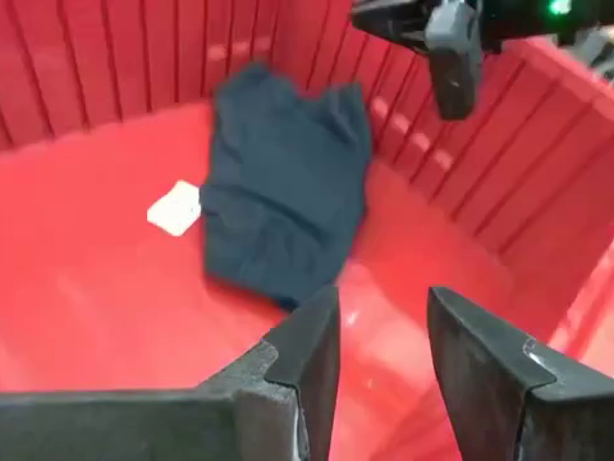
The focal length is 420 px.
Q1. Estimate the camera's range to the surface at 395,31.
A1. 28.7 cm

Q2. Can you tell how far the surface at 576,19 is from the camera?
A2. 22.1 cm

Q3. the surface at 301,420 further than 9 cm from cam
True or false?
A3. False

